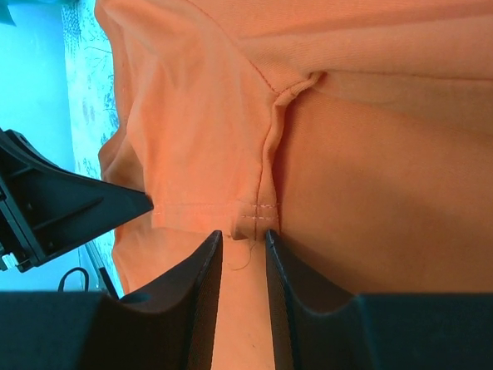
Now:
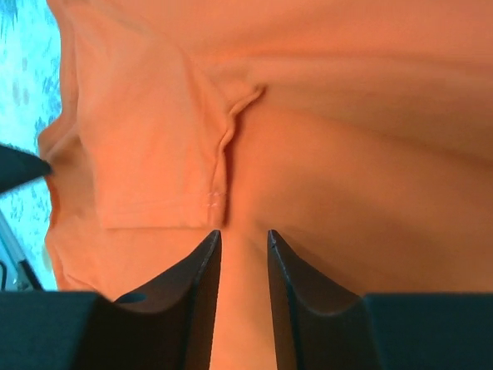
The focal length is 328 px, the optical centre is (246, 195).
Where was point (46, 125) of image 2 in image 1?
[108, 140]
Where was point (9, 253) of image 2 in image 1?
[91, 259]
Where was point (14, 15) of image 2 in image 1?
[79, 36]
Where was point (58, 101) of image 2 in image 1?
[116, 117]
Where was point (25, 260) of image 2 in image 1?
[103, 267]
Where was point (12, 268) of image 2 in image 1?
[95, 274]
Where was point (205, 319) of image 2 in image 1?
on the gripper
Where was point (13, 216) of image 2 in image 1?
hidden
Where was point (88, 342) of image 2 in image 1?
on the gripper
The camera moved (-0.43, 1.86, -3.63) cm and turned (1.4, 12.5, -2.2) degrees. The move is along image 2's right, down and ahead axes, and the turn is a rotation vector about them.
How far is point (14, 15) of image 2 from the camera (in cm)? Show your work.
Match in image 1: (79, 36)
Lens distortion: small
Without the rotation = (79, 36) rotated by (-1.4, -12.5, 2.2) degrees = (-14, 14)
Shift in x = -14 - 14 = -28 px
Pixels from centre = -14 - 246 = -260 px
Depth = (focal length × move right - pixels from centre × move ahead) / shift = (328 × (-0.43) - (-260) × (-3.63)) / (-28) = (-141.04 - 943.8) / (-28) = -1084.84 / (-28) = 38.7 cm
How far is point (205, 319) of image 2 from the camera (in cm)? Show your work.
Match in image 1: it moves with the camera, so can't triangulate
Estimated depth ≈ 9.4 cm
